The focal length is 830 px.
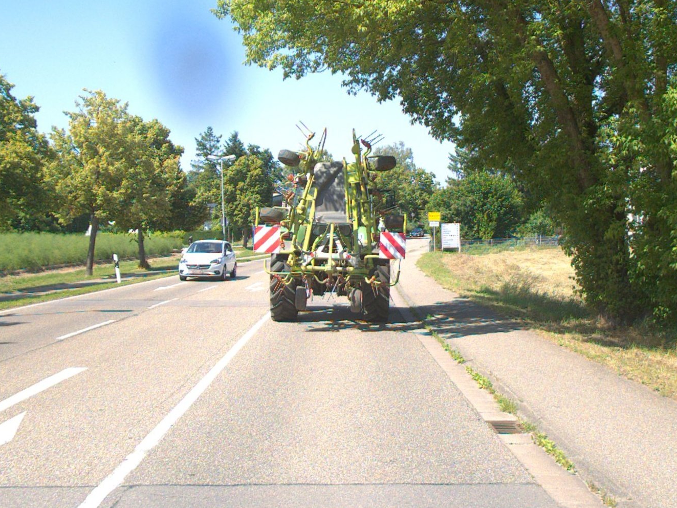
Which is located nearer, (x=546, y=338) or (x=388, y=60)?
(x=546, y=338)

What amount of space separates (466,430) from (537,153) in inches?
352

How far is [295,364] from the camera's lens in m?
10.4

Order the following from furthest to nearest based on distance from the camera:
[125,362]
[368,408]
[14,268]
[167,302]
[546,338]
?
1. [14,268]
2. [167,302]
3. [546,338]
4. [125,362]
5. [368,408]

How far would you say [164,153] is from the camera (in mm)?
50458

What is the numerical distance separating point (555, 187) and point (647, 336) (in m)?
3.53

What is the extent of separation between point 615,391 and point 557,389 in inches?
22.4

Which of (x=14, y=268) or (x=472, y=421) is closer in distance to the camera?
(x=472, y=421)

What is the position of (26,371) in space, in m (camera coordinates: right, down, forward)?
(-3.71, 1.33, 9.88)

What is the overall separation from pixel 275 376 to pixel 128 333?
17.3 feet

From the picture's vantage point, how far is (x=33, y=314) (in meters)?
17.5

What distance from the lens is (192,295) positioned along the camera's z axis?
23.7 metres

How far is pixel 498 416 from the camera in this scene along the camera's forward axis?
24.4 feet

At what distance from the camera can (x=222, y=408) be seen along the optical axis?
778cm

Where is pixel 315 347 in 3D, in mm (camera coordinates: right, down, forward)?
(-329, 1295, 12080)

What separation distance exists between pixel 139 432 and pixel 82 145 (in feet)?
113

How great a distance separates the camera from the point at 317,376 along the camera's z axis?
9541 mm

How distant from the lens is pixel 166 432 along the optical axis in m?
6.81

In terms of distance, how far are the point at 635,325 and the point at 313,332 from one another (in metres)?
5.38

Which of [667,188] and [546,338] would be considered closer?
[667,188]

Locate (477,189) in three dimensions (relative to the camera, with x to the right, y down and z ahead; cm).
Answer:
(1162, -514, 6917)

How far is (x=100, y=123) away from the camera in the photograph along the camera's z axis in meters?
38.6

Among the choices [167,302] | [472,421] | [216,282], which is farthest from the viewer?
[216,282]
